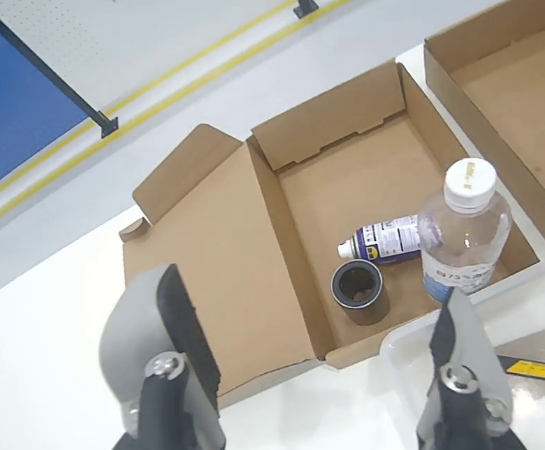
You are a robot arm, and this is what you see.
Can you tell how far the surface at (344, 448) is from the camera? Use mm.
Somewhere near 303 millimeters.

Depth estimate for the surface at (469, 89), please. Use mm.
Depth: 449 millimeters.

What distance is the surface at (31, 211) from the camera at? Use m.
The surface at (31, 211) sits about 2.424 meters away.

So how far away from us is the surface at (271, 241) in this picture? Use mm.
Maybe 382 millimeters.

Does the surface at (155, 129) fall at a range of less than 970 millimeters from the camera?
No

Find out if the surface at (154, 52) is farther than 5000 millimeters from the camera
No

